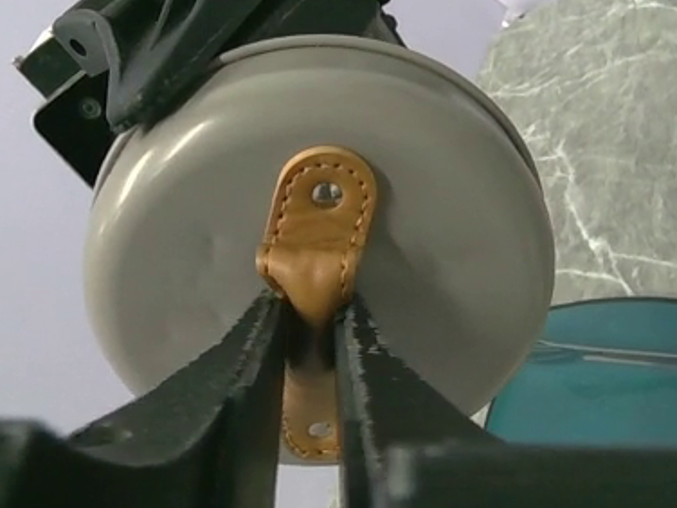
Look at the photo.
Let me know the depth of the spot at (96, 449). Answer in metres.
Roughly 0.071 m
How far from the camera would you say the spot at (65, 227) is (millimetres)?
Roughly 648 mm
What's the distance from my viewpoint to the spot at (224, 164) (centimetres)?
Roughly 13.4 cm
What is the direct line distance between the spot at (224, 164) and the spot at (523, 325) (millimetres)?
Roughly 70 mm
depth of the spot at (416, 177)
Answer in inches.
Roughly 5.3 in
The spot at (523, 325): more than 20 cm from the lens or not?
No
